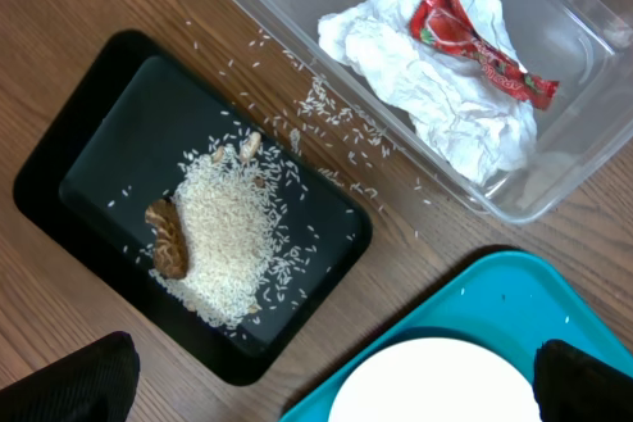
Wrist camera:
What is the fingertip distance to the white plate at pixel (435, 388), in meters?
~0.304 m
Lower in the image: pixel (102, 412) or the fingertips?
Pixel (102, 412)
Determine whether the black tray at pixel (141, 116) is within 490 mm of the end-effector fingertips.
Yes
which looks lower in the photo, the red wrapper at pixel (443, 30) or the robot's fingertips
The robot's fingertips
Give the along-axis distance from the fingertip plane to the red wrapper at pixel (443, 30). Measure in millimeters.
~274 mm
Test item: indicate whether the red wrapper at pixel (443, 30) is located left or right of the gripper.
Right
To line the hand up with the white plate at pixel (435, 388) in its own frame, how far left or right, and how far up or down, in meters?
0.083 m to the right and 0.226 m down
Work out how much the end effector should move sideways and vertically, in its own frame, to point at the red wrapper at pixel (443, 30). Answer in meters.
0.079 m to the right and 0.056 m up
